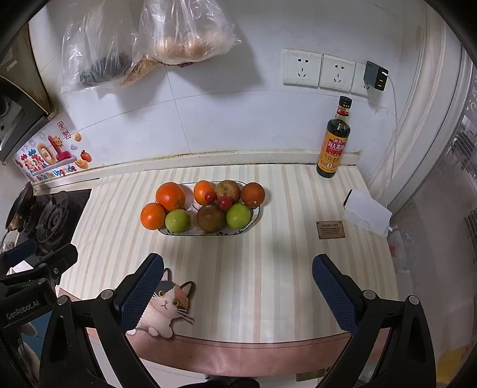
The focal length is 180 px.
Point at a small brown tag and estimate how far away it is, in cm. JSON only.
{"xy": [330, 230], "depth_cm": 40.7}
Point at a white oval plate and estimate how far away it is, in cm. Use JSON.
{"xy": [209, 233], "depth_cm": 42.1}
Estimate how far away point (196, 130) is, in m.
0.473
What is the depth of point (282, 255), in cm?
38.6
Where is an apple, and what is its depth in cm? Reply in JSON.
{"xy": [228, 189], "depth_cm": 41.6}
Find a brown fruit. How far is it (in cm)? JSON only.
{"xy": [210, 217], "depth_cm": 38.6}
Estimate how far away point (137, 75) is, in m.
0.284
